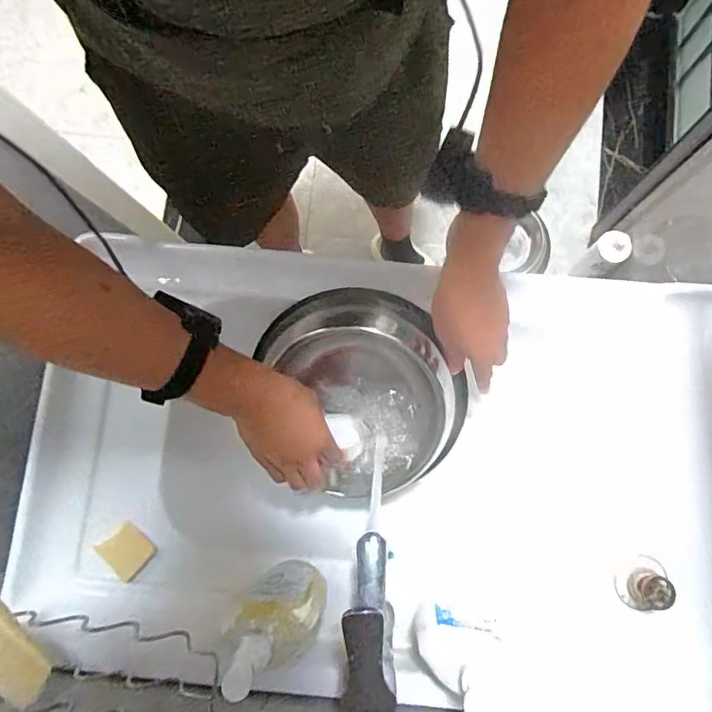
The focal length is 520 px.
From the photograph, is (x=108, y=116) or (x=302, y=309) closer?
(x=302, y=309)

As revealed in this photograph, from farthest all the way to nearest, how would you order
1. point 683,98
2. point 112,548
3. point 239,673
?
point 683,98
point 112,548
point 239,673

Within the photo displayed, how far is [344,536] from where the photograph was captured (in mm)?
697

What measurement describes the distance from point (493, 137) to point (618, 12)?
0.382ft

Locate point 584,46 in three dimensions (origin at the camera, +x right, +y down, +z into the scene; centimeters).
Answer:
(14.5, -19.5, 31.5)

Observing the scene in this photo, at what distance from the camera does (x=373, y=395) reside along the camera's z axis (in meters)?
0.649

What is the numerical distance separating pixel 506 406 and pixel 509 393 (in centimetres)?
2.0

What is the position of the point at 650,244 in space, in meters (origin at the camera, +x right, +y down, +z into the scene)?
(0.642, -0.242, 1.083)

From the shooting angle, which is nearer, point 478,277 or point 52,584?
point 478,277

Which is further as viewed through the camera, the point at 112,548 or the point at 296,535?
the point at 296,535

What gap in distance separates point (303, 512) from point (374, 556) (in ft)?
0.742

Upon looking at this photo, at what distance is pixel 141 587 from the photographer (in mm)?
613

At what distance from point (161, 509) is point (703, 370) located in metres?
0.663

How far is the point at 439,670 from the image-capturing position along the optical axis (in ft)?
1.553

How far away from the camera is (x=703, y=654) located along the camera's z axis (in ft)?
1.728

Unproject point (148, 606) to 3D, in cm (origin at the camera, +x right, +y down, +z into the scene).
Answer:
(-23.1, 28.2, 60.5)

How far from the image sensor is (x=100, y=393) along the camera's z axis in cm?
61.5

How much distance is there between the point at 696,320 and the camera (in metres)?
0.598

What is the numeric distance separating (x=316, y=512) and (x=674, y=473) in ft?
1.471

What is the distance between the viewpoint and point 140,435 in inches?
24.78

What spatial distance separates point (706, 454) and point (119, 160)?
1.715 m

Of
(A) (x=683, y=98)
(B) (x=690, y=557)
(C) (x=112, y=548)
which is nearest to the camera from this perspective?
(B) (x=690, y=557)

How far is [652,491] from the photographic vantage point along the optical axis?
60.0cm
